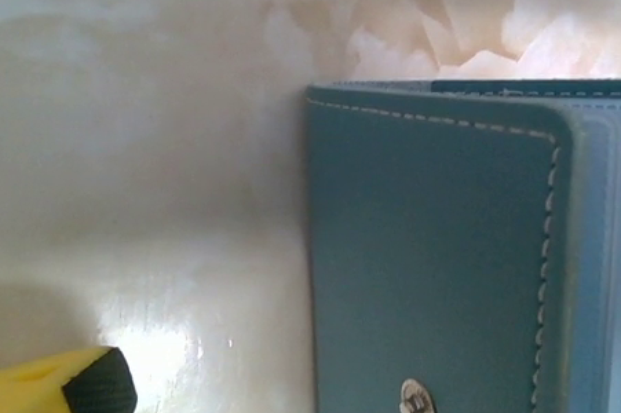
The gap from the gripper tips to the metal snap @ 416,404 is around 1 cm.
